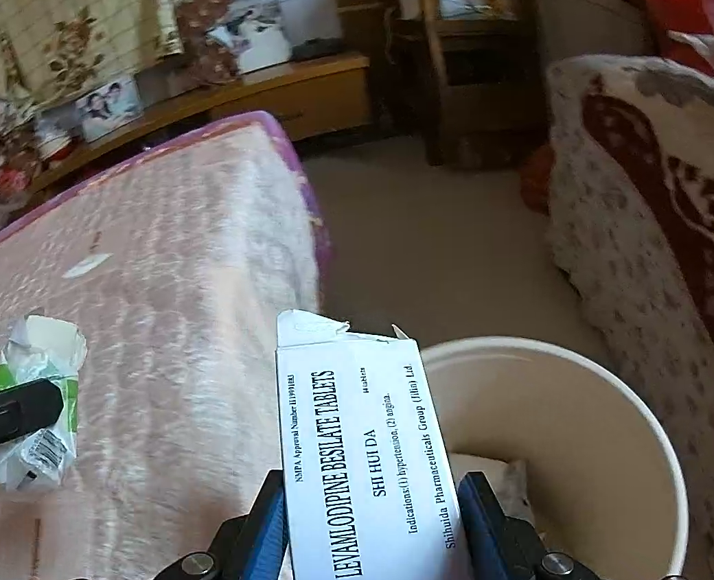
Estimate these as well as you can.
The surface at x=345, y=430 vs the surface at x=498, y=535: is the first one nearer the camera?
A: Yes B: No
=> B: No
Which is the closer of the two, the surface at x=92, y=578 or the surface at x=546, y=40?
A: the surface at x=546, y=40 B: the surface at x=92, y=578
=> B: the surface at x=92, y=578
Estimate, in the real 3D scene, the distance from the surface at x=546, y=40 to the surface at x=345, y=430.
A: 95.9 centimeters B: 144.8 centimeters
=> B: 144.8 centimeters
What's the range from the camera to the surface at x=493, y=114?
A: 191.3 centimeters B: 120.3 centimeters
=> B: 120.3 centimeters
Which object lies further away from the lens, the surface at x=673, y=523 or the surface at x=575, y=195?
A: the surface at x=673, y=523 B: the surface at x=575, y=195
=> B: the surface at x=575, y=195
